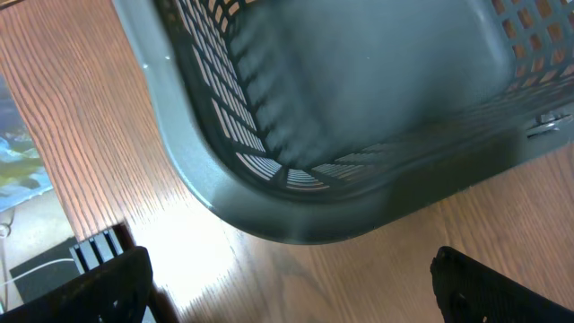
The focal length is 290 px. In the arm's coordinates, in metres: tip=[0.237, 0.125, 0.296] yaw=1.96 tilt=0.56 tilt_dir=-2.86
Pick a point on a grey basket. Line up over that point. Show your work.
Grey basket: pixel (270, 206)
Where the gripper would land: (281, 242)
Gap right in the picture ≈ -0.006 m
Gap up in the picture ≈ 0.018 m
Picture right, in the arm's axes = (cos(yaw), sin(yaw)) = (cos(1.96), sin(1.96)) = (-0.379, 0.925)
Picture up, in the arm's axes = (-sin(yaw), cos(yaw)) = (-0.925, -0.379)
Move = gap right * picture right + gap up * picture up = -0.006 * (-0.379, 0.925) + 0.018 * (-0.925, -0.379) = (-0.014, -0.012) m
Goal = tip + move = (0.237, 0.125) + (-0.014, -0.012) = (0.223, 0.113) m
Length of the move = sqrt((-0.014)^2 + (-0.012)^2) = 0.018 m
Lined up to begin with (within 0.02 m)? 0.018 < 0.02, so yes
